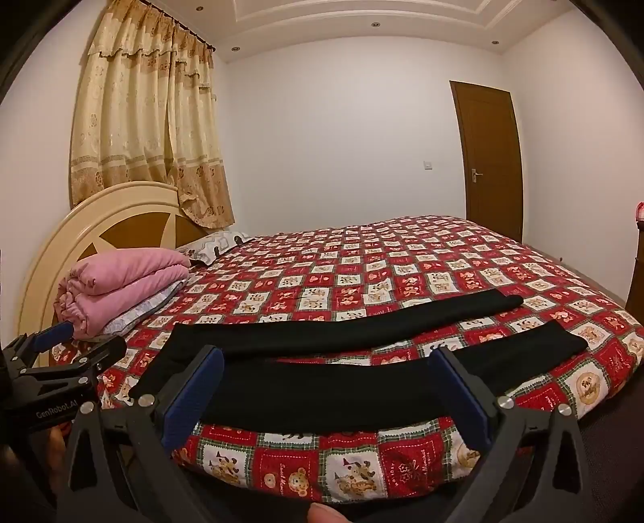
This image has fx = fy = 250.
<question>What's the straight distance from the surface at (450,137) over to the surface at (427,143)?
A) 1.3 ft B) 0.9 ft</question>
<answer>B</answer>
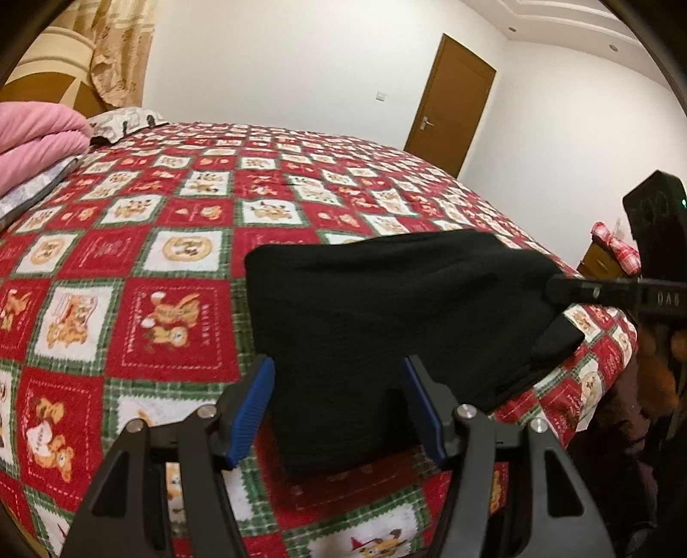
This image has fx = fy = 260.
<question>What's the straight distance from the surface at (123,317) over to the surface at (170,98)?
A) 14.0 ft B) 7.2 ft</question>
<answer>B</answer>
